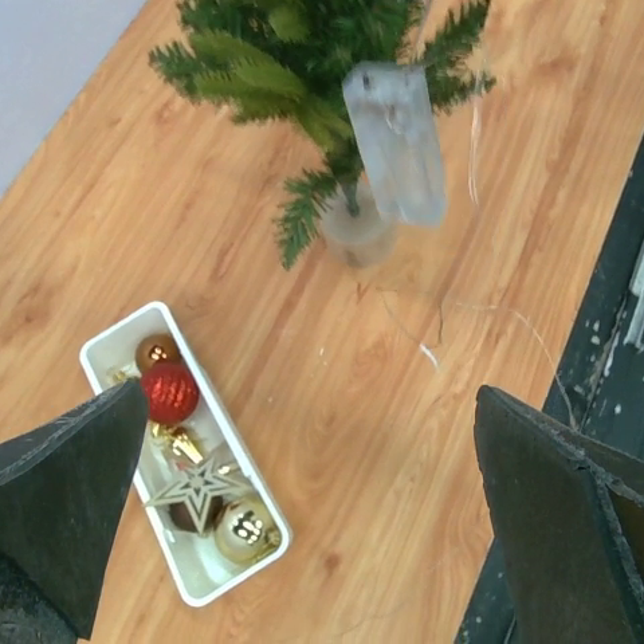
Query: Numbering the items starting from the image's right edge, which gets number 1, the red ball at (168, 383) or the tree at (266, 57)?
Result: The tree.
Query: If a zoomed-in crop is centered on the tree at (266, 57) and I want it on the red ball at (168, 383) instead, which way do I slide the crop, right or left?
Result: Left.
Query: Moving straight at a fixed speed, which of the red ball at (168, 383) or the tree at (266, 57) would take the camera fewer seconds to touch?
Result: The tree.
